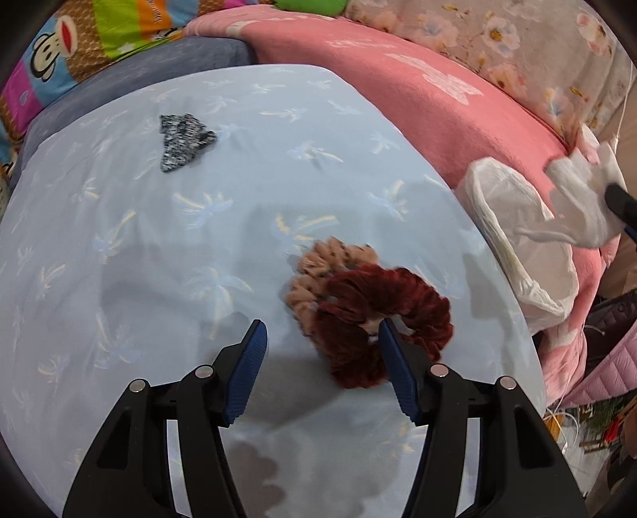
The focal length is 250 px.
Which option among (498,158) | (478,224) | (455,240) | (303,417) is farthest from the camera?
(498,158)

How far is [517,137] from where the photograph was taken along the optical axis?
35.3cm

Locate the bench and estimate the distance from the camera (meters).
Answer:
(119, 239), 0.147 meters

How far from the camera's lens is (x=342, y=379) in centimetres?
13.0

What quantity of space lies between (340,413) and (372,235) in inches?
5.21

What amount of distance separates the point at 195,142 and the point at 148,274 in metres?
0.132

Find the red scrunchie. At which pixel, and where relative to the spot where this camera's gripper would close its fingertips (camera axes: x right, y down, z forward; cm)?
(378,307), offset (3.2, -0.7, 1.1)

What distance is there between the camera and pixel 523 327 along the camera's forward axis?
0.589 ft

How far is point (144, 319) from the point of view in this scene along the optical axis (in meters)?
0.125

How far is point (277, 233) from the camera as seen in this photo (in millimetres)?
176

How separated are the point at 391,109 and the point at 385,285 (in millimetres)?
409

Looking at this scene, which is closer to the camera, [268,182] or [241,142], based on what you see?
[268,182]

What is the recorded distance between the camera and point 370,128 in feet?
0.903

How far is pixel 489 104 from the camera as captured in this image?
1.350 ft

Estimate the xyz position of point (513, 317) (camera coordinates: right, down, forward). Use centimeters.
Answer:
(18.5, 5.6, 18.2)

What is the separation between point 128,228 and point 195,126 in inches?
4.92

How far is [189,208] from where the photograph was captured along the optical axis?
0.564 feet

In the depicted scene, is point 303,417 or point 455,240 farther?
point 455,240

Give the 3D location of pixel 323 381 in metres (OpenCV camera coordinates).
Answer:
(-0.001, 0.072, 0.134)
